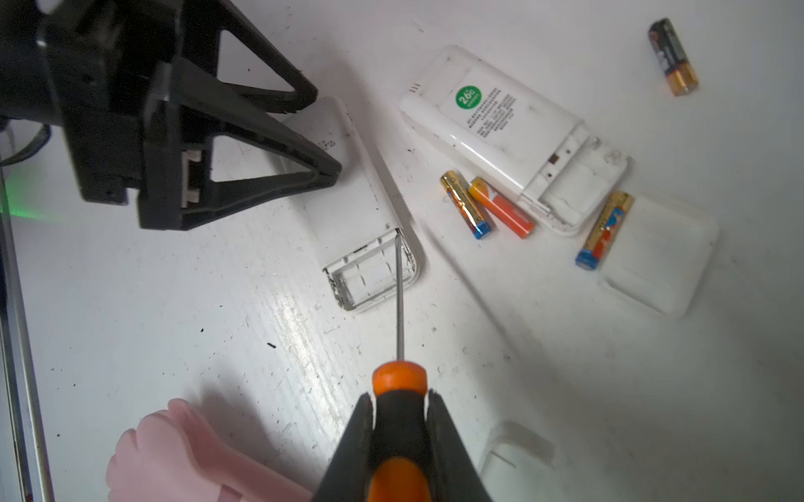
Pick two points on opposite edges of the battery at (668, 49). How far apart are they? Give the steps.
Actual span: about 4.5 cm
Edge pixels: (655, 22), (689, 93)
Apparent span = sqrt((689 - 655)^2 + (93 - 22)^2) = 79 px
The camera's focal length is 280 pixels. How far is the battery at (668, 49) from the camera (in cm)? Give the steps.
Distance from the camera = focal length * actual span / apparent span = 280 * 4.5 / 79 = 15.9 cm
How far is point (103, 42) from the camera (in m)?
0.088
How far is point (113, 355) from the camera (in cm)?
19.7
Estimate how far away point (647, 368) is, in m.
0.139
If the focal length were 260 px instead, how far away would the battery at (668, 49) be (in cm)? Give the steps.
Distance from the camera = focal length * actual span / apparent span = 260 * 4.5 / 79 = 14.8 cm
